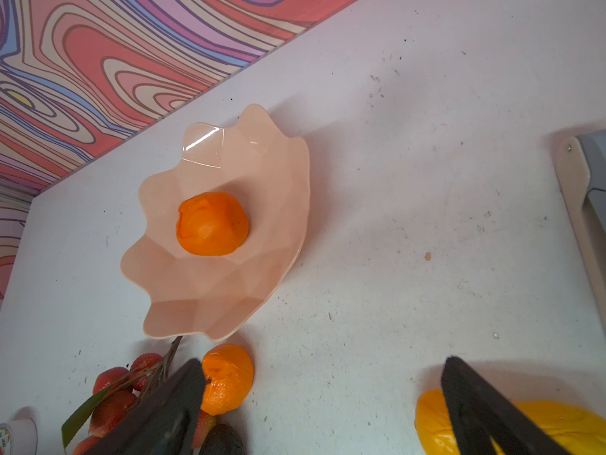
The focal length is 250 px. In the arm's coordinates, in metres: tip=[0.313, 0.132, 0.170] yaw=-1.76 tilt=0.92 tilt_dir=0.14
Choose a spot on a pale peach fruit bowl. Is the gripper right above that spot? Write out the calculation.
Pale peach fruit bowl: at (226, 300)
Spot straight below the gripper: (386, 349)
Offset right in the image ~ -0.163 m
Offset up in the image ~ 0.046 m
Image right, in the arm's axes = (cos(yaw), sin(yaw)) = (cos(-1.76), sin(-1.76)) = (-0.188, -0.982)
Image up, in the arm's axes = (-sin(yaw), cos(yaw)) = (0.982, -0.188)
Move = offset right * image right + offset up * image up = -0.163 * (-0.188, -0.982) + 0.046 * (0.982, -0.188) = (0.076, 0.151) m
New position = tip + move = (0.313, 0.132) + (0.076, 0.151) = (0.389, 0.283) m
Length of the move = sqrt(0.076**2 + 0.151**2) = 0.169 m
Lined up (within 0.02 m)? 0.169 >= 0.02, so no
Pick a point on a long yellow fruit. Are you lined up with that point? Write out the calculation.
Long yellow fruit: at (560, 429)
Spot straight below the gripper: (386, 349)
Offset right in the image ~ 0.104 m
Offset up in the image ~ -0.038 m
Image right, in the arm's axes = (cos(yaw), sin(yaw)) = (cos(-1.76), sin(-1.76)) = (-0.188, -0.982)
Image up, in the arm's axes = (-sin(yaw), cos(yaw)) = (0.982, -0.188)
Move = offset right * image right + offset up * image up = 0.104 * (-0.188, -0.982) + (-0.038) * (0.982, -0.188) = (-0.057, -0.095) m
New position = tip + move = (0.313, 0.132) + (-0.057, -0.095) = (0.256, 0.037) m
Length of the move = sqrt((-0.057)**2 + (-0.095)**2) = 0.111 m
Lined up (within 0.02 m)? 0.111 >= 0.02, so no
